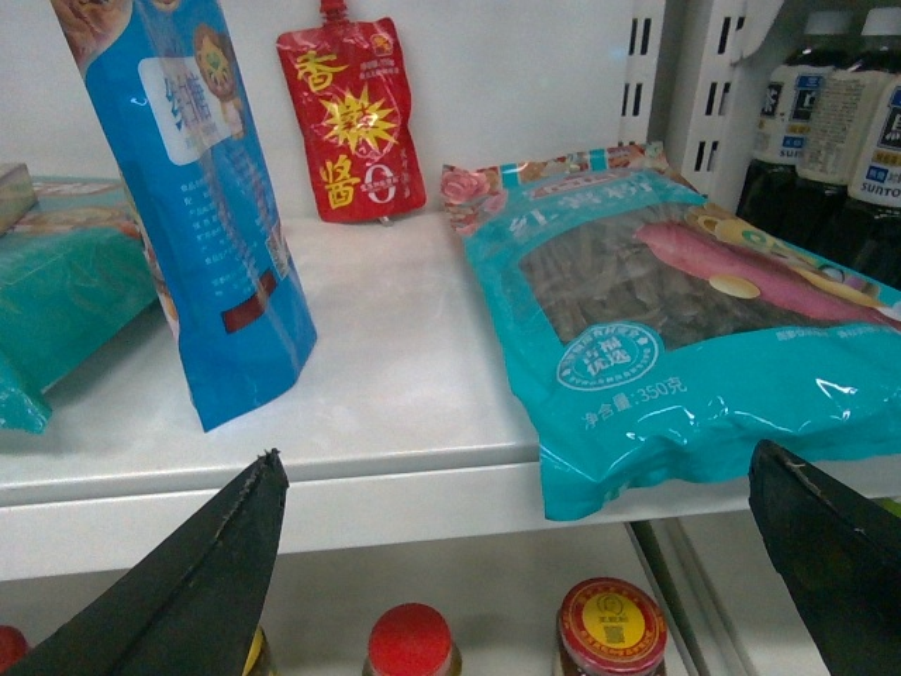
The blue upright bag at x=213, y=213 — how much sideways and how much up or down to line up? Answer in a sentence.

For the TCP to aim directly at the blue upright bag at x=213, y=213, the required in-plane correction is 10.2 centimeters to the left and 0.8 centimeters up.

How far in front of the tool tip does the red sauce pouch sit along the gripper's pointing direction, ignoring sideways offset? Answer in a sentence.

Depth-wise, along the approach, the red sauce pouch lies in front of the fingers by 41.3 centimeters.

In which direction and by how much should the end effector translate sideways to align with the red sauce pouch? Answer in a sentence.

Compared with the fingertips, the red sauce pouch sits off to the side by 9.4 centimeters to the left.

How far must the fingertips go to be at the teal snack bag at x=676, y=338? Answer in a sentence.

The separation between the fingertips and the teal snack bag at x=676, y=338 measures 15.3 centimeters.

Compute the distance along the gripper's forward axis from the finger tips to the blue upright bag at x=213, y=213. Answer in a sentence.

The along-axis distance from the fingertips to the blue upright bag at x=213, y=213 works out to 13.7 centimeters.

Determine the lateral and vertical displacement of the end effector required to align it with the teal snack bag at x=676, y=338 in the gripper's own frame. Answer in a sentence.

Aligning the claw with the teal snack bag at x=676, y=338 in the end effector's frame takes 7.9 centimeters to the right and 4.0 centimeters down.

